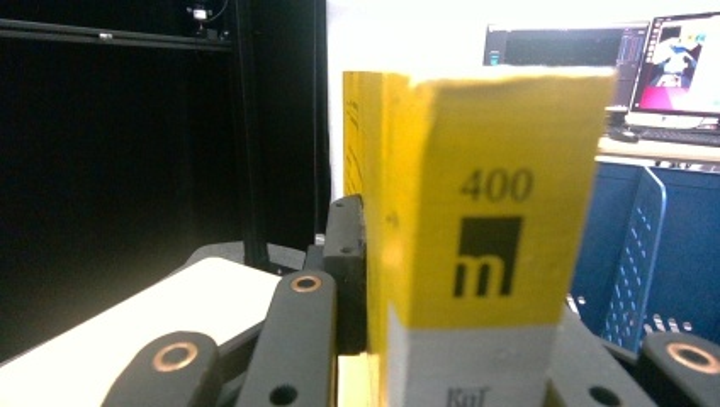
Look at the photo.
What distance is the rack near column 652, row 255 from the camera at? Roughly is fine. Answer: 10 in
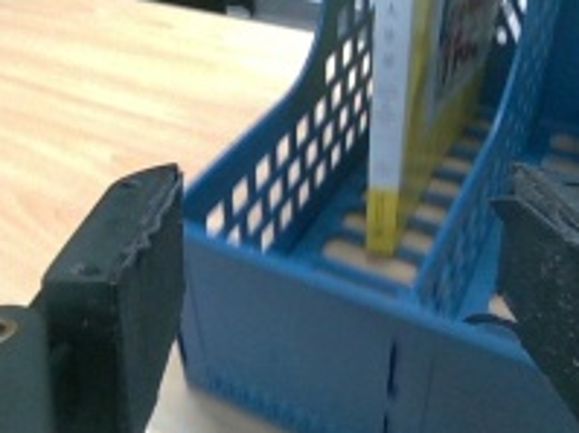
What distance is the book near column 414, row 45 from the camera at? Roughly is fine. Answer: 10 in
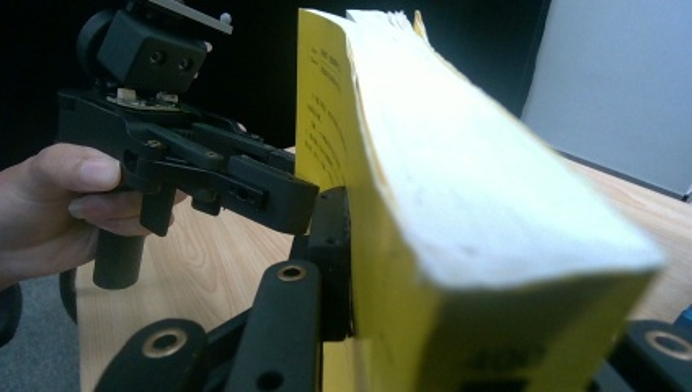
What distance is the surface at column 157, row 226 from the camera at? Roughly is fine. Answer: 7 in
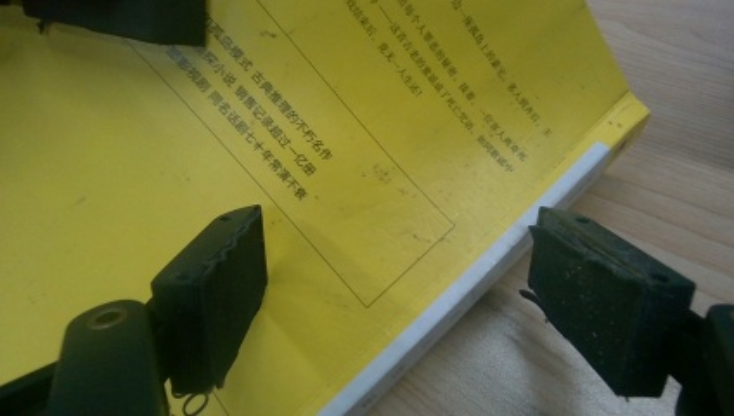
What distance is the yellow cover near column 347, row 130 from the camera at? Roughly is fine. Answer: 4 in
